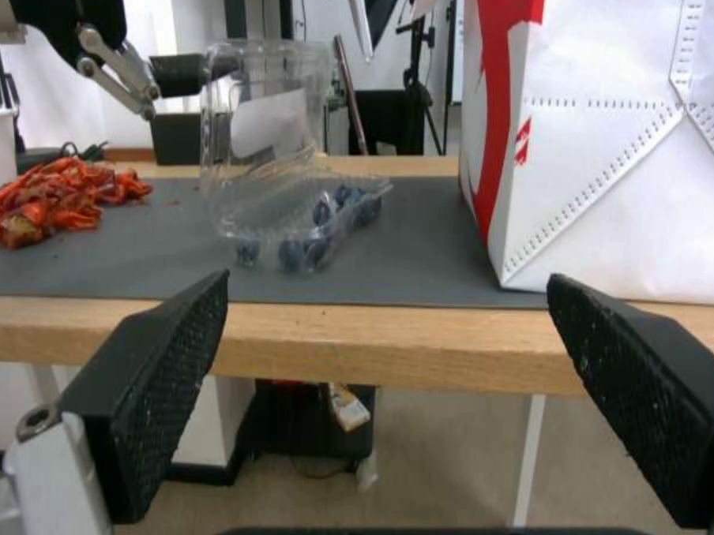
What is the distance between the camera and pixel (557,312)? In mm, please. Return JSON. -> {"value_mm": 113}
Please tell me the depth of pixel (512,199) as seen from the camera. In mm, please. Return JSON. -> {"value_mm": 248}
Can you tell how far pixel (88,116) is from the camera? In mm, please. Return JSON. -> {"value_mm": 880}
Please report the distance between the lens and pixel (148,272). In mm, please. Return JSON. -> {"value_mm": 309}
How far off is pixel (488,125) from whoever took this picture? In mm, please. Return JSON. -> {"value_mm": 301}
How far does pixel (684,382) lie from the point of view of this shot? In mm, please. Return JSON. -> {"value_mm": 71}
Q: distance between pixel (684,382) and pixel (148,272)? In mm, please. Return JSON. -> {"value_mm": 332}
